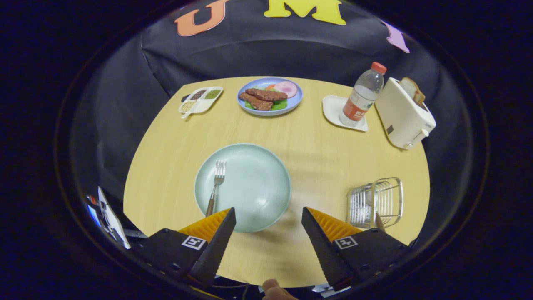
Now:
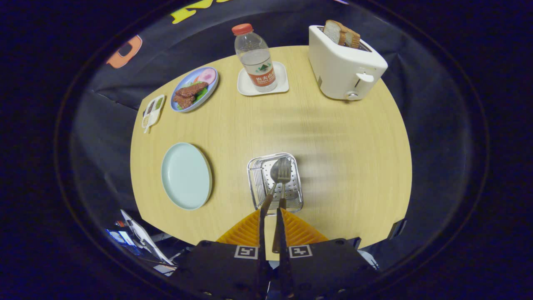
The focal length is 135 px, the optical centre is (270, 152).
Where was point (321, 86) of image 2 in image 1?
[390, 133]
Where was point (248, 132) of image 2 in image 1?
[335, 159]
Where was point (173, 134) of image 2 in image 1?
[228, 133]
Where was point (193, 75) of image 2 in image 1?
[268, 81]
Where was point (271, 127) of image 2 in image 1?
[355, 160]
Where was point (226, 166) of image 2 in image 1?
[306, 190]
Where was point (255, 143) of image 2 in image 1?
[340, 172]
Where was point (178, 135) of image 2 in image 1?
[237, 136]
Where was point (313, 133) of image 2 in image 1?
[382, 171]
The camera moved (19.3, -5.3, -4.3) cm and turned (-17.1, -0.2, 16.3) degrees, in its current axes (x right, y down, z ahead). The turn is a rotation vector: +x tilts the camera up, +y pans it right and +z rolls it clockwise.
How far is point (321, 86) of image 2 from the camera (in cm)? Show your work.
Same point in image 1: (390, 133)
Lens distortion: too large to triangulate
Depth by eye ≈ 27.2 cm
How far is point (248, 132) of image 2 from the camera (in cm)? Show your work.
Same point in image 1: (335, 159)
Lens distortion: too large to triangulate
Depth by eye ≈ 32.0 cm
